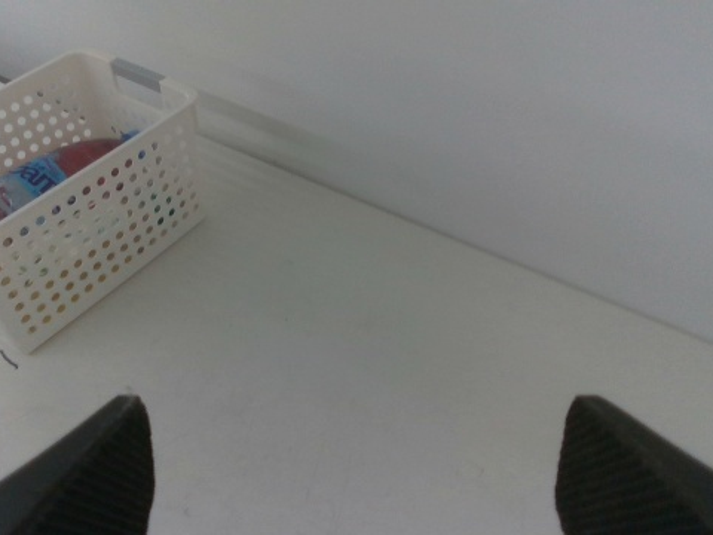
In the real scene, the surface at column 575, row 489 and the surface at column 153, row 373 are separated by 488 mm, point to point.
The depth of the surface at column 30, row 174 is 596 mm.
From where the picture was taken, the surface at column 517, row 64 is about 528 mm away.
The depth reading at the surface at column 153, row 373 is 553 mm.
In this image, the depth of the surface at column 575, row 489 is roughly 113 mm.
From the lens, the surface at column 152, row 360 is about 562 mm away.
